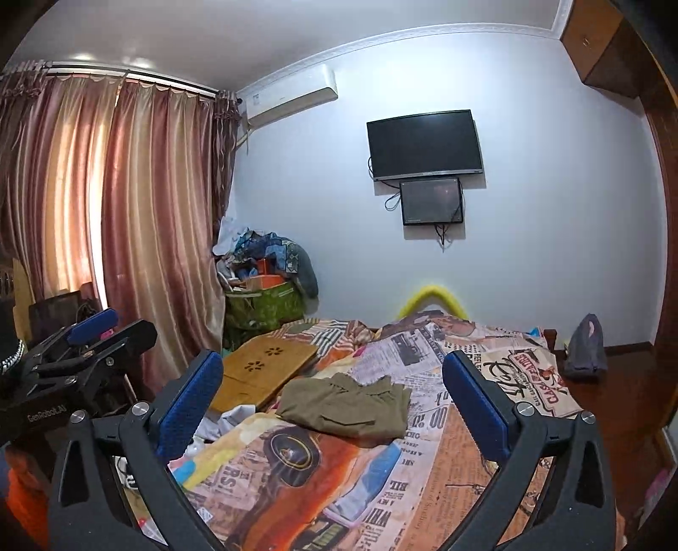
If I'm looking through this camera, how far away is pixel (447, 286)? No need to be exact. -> 1.6 m
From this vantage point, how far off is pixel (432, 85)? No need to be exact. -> 1.4 m
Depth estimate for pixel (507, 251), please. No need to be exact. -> 1.4 m
